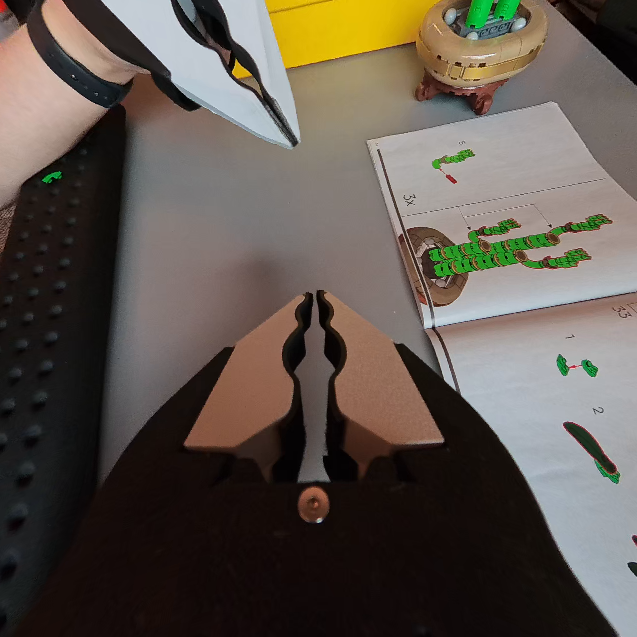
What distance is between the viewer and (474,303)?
7.37 inches

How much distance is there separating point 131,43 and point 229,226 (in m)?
0.124

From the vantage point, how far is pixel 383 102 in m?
0.278

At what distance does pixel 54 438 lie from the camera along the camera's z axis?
6.61 inches

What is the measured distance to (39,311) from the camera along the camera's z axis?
0.664 feet

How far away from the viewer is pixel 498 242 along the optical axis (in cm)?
20.3

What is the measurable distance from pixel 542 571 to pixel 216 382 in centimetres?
8.2

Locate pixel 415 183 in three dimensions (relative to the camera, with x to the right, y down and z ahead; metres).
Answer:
(0.085, -0.119, 0.235)

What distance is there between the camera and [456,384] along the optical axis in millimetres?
173

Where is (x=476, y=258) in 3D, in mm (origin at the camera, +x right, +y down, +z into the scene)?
(118, -45, 199)

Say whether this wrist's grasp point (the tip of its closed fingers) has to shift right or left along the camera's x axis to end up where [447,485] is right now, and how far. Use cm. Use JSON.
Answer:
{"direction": "right", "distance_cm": 2.9}

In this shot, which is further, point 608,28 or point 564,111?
point 608,28

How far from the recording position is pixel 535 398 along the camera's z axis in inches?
6.50

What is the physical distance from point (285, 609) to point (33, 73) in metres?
0.360

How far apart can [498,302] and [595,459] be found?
0.102 metres

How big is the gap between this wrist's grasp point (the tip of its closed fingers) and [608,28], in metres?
0.434

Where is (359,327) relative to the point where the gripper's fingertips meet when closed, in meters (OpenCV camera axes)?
(0.018, 0.017, -0.047)

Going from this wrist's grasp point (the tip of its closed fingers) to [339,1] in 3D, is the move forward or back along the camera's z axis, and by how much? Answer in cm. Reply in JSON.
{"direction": "forward", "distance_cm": 11.2}

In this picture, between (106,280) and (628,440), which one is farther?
(106,280)

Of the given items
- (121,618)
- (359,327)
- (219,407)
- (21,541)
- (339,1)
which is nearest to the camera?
(121,618)

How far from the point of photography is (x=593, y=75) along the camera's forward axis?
0.259m

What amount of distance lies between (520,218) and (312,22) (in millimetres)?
289

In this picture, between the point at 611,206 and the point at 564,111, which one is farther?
the point at 564,111

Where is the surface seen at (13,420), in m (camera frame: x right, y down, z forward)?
(-0.198, 0.066, 0.174)

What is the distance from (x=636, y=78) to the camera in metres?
0.259

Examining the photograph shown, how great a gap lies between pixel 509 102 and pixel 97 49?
13.68 inches

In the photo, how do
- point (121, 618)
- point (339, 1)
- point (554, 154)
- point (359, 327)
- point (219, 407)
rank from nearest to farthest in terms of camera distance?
1. point (121, 618)
2. point (219, 407)
3. point (359, 327)
4. point (554, 154)
5. point (339, 1)
